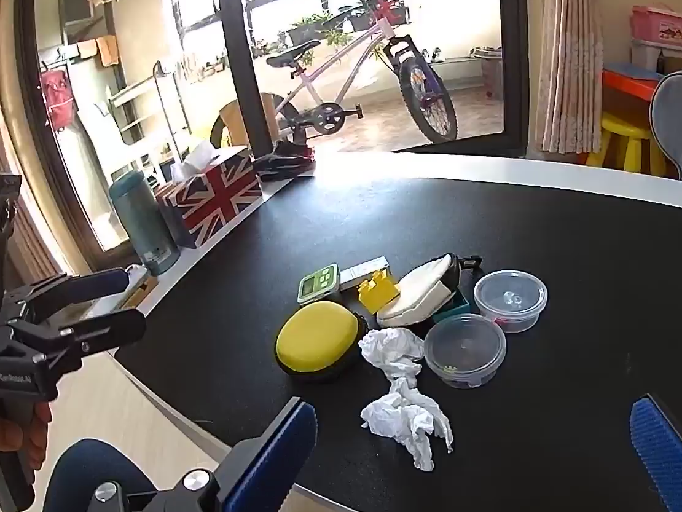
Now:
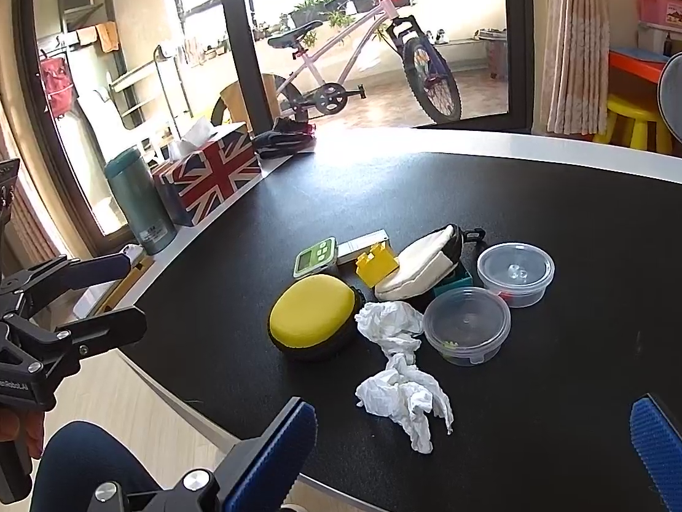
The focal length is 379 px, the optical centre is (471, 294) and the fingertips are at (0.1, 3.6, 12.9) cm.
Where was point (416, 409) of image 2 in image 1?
[418, 430]
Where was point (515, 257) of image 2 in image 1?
[510, 284]
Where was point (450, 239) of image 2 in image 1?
[448, 268]
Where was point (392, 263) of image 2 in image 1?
[393, 290]
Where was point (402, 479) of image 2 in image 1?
[405, 494]
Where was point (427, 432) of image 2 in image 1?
[428, 451]
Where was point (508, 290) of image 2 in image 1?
[503, 316]
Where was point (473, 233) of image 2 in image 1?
[470, 260]
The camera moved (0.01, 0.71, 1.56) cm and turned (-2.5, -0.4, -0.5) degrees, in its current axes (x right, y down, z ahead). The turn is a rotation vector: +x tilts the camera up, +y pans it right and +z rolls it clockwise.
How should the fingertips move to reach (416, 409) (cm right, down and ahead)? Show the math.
Match in image 1: (418, 430)
Lens distortion: small
Without the rotation = (418, 430) rotated by (2.5, 0.4, 0.5) degrees = (420, 411)
Parallax in x = 420 - 416 = 4 px, too small to triangulate
Depth ≈ 20.4 cm
Right of the camera ≈ -3.1 cm
Down from the camera ≈ 6.5 cm
Offset = (right, down, depth) - fingertips = (-3.1, 6.5, 20.4) - (0.1, 3.6, 12.9) = (-3.2, 2.9, 7.5) cm
Would closing now pinch that exact spot? no
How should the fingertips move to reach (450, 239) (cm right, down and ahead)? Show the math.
Match in image 1: (448, 268)
Lens distortion: small
Without the rotation = (448, 268) rotated by (2.5, 0.4, 0.5) degrees = (451, 251)
Parallax in y = 251 - 239 = 12 px
Pixels from centre = 251 - 294 = -43 px
Depth = (focal length × move down - pixels from centre × move ahead) / parallax = (379 × 0.71 - (-43) × 1.56) / 12 = (269.09 - (-67.08)) / 12 = 336.17 / 12 = 28.0 cm
Right of the camera = (x - centre x) × depth / focal length = (450 - 471) × 28.0 / 379 = -1.6 cm
Down from the camera = (y - centre y) × depth / focal length = (239 - 294) × 28.0 / 379 = -4.1 cm
Offset = (right, down, depth) - fingertips = (-1.6, -4.1, 28.0) - (0.1, 3.6, 12.9) = (-1.7, -7.7, 15.1) cm
Would closing now pinch that exact spot? no
